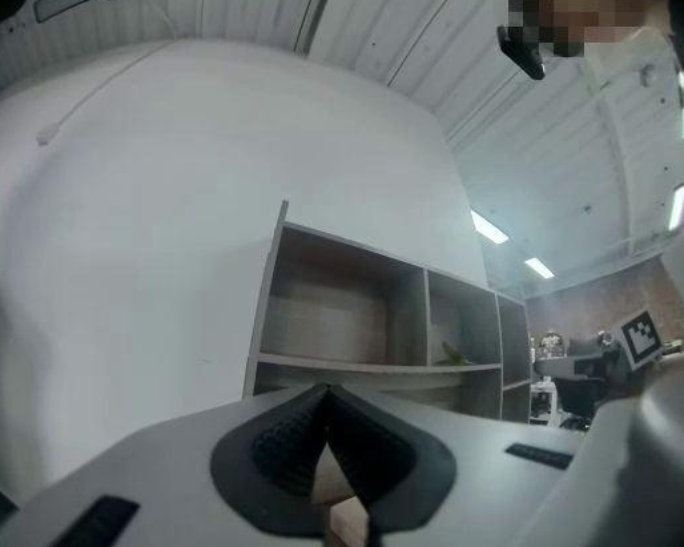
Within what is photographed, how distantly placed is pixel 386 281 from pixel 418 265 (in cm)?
10.1

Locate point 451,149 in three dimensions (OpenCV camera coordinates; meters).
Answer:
(1.075, -1.212, 1.700)

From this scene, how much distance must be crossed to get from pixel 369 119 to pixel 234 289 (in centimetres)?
99.1

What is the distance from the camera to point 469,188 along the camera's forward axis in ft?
6.89

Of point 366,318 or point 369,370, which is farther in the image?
point 366,318

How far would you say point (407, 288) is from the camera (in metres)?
0.45

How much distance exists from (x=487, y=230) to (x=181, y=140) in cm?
267.0

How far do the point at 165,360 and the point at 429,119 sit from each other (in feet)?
6.37

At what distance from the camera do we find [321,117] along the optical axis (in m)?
0.71

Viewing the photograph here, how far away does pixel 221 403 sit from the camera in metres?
0.29

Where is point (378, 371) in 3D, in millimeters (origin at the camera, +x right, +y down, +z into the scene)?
(60, 157, 298)

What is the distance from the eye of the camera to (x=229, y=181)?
1.495ft

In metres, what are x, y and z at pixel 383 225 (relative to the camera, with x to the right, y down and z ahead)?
(0.130, -0.149, 0.617)

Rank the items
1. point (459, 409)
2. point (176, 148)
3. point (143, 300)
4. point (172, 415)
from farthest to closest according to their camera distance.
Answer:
point (459, 409)
point (176, 148)
point (143, 300)
point (172, 415)

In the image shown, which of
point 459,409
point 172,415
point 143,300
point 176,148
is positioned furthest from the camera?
point 459,409

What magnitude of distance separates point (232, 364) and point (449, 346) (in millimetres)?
527

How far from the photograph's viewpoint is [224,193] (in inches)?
17.29

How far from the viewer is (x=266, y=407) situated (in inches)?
2.84

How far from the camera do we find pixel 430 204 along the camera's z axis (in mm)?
782

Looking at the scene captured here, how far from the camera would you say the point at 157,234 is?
342 millimetres

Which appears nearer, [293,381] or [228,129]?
[293,381]

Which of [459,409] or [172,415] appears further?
[459,409]

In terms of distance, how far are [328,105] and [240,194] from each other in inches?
26.52
